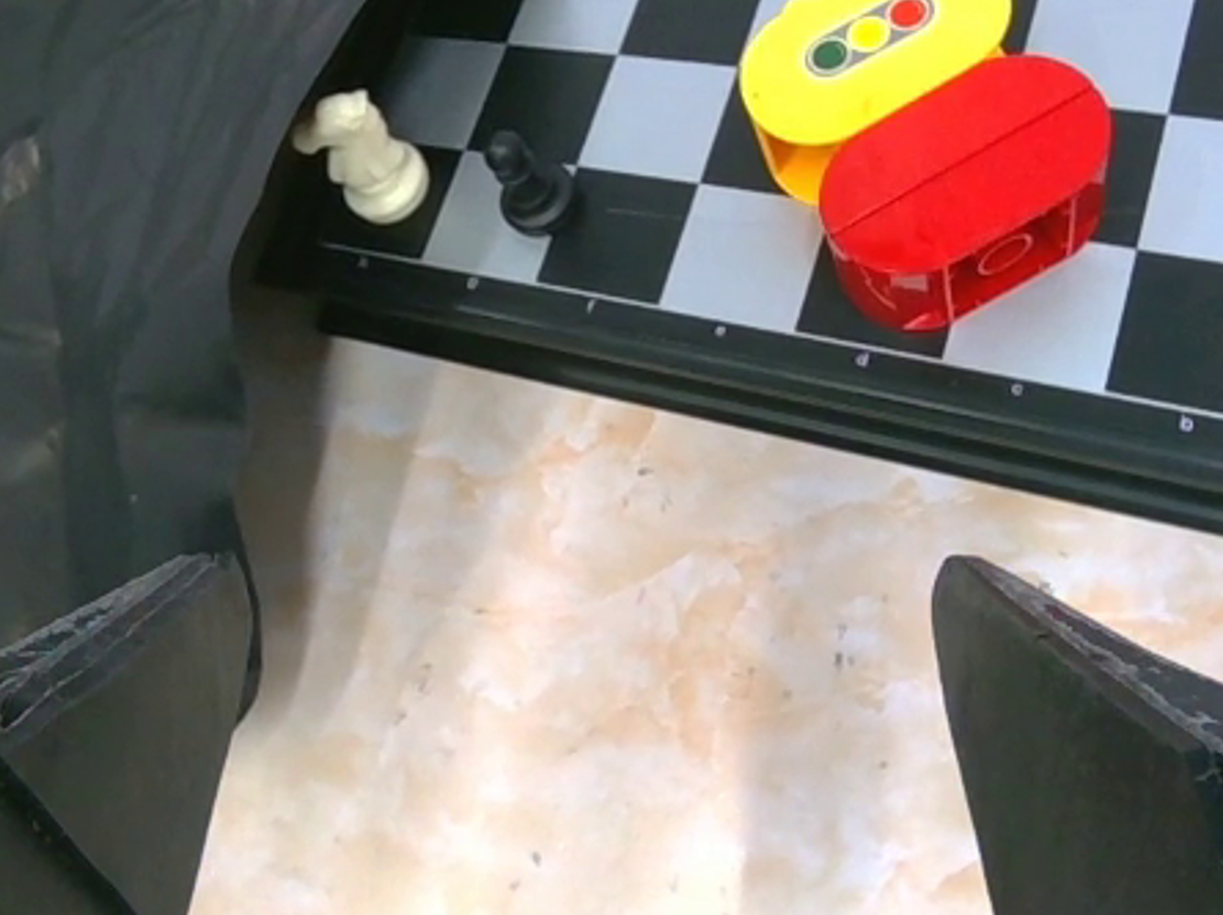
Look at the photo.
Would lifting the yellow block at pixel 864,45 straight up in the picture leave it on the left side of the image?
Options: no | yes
no
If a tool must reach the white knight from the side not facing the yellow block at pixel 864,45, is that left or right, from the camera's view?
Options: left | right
left
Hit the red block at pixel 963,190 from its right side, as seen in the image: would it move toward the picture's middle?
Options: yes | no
yes
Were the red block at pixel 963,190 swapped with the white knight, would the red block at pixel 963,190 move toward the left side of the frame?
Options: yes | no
yes
